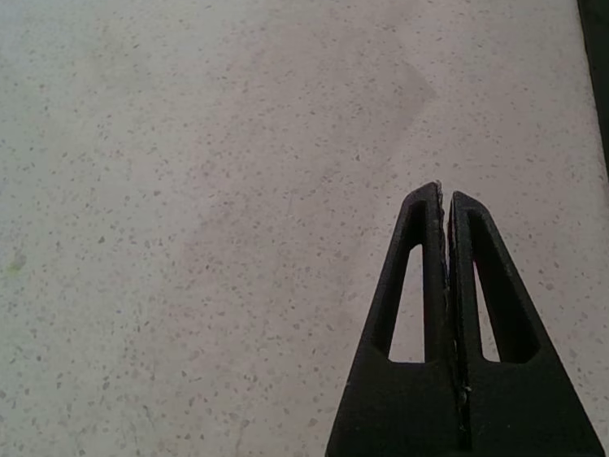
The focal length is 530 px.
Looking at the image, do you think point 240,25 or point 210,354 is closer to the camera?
point 210,354

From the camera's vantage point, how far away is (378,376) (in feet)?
0.27

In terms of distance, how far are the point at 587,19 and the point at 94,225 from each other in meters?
0.41

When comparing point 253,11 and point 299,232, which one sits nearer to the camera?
point 299,232

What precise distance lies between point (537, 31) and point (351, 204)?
9.07 inches

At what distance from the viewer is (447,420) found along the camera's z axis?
2.89 inches

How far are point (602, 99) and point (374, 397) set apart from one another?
37.1 centimetres

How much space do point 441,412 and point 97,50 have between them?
42.8cm

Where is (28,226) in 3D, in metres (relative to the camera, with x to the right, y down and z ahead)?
(-0.167, -0.001, 0.350)

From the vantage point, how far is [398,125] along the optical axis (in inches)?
14.48

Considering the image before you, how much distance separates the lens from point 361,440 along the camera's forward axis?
72 millimetres

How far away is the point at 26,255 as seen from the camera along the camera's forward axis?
0.34 metres

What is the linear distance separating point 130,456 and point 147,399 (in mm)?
28

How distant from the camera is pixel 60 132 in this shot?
387 millimetres

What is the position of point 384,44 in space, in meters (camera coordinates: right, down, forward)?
(0.065, -0.147, 0.414)

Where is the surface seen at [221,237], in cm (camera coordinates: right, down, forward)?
(-4.9, 0.5, 33.2)

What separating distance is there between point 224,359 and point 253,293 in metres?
0.04

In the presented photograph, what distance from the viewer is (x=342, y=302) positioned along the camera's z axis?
0.989 feet

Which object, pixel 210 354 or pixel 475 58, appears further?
pixel 475 58

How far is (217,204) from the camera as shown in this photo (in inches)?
13.55

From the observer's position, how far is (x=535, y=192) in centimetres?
32.7
